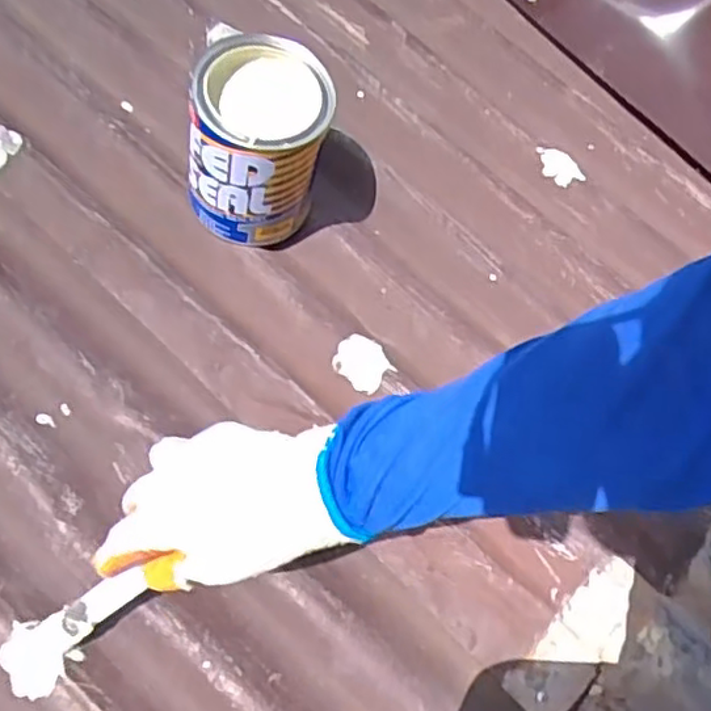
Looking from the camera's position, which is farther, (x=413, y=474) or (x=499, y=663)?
(x=499, y=663)

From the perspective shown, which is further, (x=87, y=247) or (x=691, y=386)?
(x=87, y=247)

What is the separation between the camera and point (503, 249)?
0.71 metres

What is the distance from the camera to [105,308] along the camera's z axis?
629mm

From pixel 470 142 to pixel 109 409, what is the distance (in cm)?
42.3

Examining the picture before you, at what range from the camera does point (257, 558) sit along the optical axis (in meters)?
0.44

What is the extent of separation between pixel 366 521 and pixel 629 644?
0.31 meters

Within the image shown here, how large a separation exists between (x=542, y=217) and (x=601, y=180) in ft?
0.29

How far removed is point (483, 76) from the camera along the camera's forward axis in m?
0.80

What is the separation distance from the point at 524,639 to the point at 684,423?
13.04 inches

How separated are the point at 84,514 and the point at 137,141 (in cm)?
31.9

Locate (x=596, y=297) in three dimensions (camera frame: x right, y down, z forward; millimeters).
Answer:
(219, -53, 705)

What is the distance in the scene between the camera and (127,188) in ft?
2.17

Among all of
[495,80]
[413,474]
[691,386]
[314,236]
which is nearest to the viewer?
[691,386]

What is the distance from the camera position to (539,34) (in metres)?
0.82

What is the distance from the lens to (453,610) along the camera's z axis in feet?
1.92

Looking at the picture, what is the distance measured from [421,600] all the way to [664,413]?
0.33m

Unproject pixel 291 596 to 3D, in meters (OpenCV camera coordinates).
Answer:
(-0.047, 0.176, 0.571)

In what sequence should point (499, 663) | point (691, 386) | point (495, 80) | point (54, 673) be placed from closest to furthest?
point (691, 386) → point (54, 673) → point (499, 663) → point (495, 80)

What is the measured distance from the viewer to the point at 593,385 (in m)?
0.32

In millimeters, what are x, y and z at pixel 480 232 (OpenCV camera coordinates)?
(115, -112, 710)

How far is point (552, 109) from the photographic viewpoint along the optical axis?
80.1cm

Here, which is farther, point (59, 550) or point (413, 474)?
point (59, 550)
